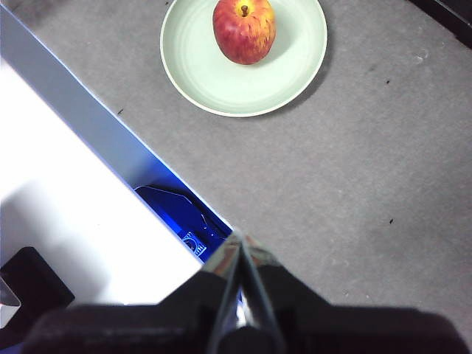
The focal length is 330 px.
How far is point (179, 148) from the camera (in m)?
0.406
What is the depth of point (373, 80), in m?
0.402
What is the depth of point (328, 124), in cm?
39.8
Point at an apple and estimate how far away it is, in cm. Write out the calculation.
Location: (243, 29)
Endpoints: (214, 32), (276, 32)
Apparent span = 276 - 214 = 62 px
Physical span ~ 6.9 cm
Depth = focal length * physical span / apparent span = 330 * 6.9 / 62 = 36.7 cm
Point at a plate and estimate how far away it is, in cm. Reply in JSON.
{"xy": [221, 81], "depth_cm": 41.8}
